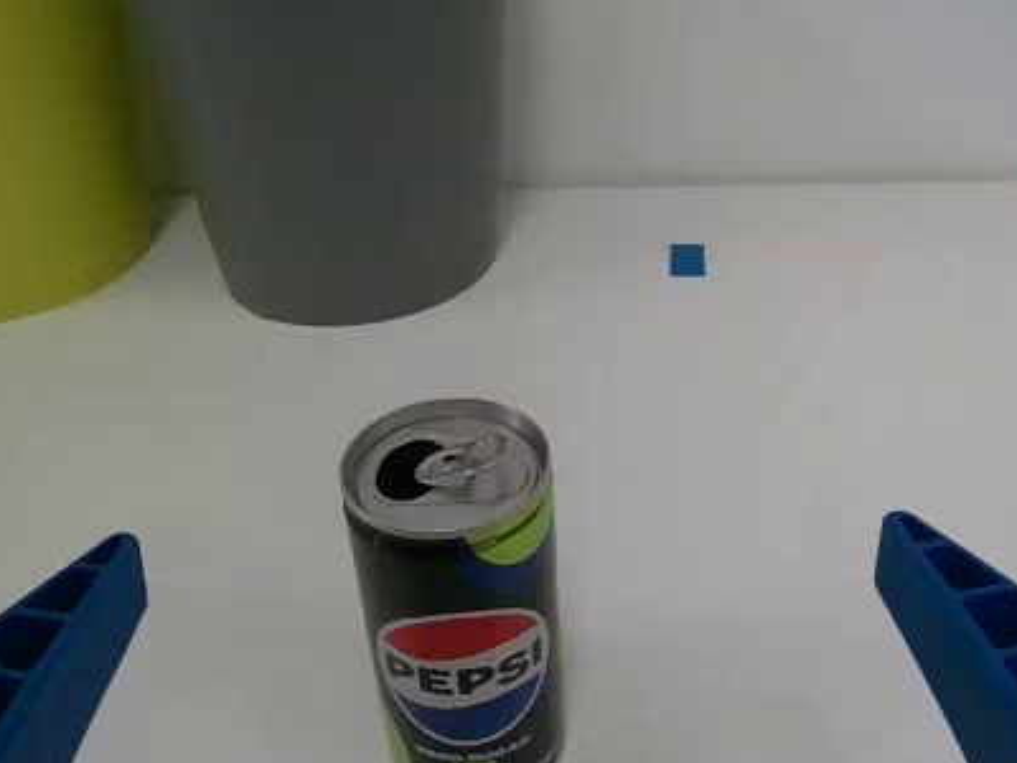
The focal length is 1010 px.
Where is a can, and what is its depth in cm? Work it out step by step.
Location: (456, 609)
Edges: (361, 610), (556, 599)
Span in pixels = sqrt((556 - 361)^2 + (610 - 599)^2) = 195 px
Physical span ≈ 4.9 cm
Depth = focal length * physical span / span in pixels = 1010 * 4.9 / 195 = 25.4 cm
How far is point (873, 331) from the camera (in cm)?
47.6
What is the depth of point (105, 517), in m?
0.391
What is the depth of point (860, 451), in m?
0.398
